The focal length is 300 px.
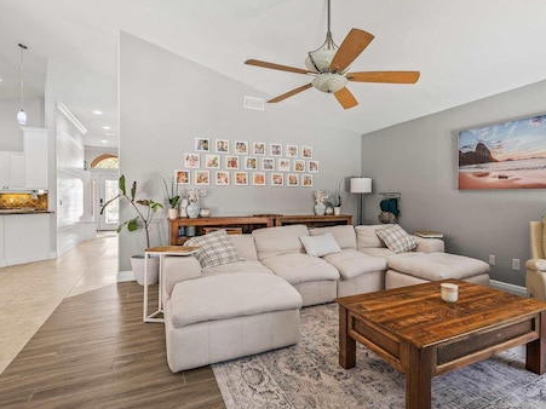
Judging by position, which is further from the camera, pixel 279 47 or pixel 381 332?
pixel 279 47

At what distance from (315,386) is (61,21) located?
5250mm

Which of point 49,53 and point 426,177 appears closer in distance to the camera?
point 426,177

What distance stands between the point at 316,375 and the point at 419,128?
406 cm

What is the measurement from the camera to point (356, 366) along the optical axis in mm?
2057

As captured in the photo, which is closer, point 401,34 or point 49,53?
point 401,34

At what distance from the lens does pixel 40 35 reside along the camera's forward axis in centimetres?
471

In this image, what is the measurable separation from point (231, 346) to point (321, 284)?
135 centimetres

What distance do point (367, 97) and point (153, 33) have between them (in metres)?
3.15

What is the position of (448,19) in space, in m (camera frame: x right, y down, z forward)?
(1.64, -1.71, 2.57)

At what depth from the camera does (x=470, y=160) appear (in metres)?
3.74

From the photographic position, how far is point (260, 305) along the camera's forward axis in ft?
7.33

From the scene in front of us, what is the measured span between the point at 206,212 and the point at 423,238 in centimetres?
323

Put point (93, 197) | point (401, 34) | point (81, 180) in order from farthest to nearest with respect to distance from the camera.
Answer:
point (93, 197) → point (81, 180) → point (401, 34)

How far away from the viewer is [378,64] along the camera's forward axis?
341cm

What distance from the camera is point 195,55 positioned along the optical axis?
4.56 m

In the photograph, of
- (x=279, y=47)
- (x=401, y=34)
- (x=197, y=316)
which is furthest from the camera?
(x=279, y=47)

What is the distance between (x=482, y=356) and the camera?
1617mm

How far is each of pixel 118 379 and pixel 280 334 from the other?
3.64 ft

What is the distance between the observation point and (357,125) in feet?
17.9

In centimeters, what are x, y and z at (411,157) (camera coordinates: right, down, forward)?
(233, -78, 470)

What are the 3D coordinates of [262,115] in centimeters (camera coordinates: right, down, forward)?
(-14, -155, 521)

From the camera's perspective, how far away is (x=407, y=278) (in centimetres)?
320
